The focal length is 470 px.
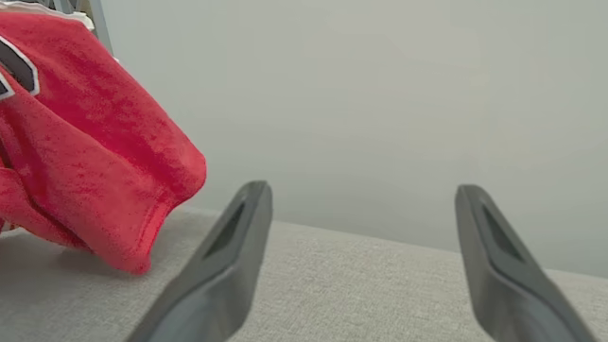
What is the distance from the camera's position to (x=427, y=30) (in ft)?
1.65

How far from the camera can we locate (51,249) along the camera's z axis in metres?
0.42

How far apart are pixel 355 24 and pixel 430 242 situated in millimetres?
301

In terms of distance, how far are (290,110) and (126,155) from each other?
31.0 centimetres

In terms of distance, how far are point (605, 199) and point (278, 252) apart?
0.36m

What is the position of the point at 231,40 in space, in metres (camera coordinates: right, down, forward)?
(-0.100, -0.181, 0.643)

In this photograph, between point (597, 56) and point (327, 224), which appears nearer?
point (597, 56)

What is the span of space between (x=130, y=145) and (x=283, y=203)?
0.37 m

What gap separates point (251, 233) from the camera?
0.317ft

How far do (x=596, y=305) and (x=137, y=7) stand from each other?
692 mm

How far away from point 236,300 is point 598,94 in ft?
1.58

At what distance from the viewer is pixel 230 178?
0.76 m

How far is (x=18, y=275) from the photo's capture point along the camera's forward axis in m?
0.39

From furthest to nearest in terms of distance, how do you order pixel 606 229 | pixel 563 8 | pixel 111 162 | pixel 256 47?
pixel 256 47 > pixel 606 229 > pixel 563 8 > pixel 111 162

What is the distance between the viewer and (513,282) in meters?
0.08

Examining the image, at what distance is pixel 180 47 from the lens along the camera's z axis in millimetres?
697

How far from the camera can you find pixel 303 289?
342mm

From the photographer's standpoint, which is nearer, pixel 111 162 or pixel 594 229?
pixel 111 162

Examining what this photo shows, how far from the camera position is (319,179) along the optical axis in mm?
668

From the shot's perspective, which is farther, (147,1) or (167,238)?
(147,1)

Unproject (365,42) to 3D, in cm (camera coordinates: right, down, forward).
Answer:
(7.3, -15.4, 54.4)

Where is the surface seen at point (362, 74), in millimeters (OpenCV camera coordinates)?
(72, -120, 564)

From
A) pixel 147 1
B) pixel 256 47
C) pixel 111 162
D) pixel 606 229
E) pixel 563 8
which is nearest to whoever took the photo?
pixel 111 162
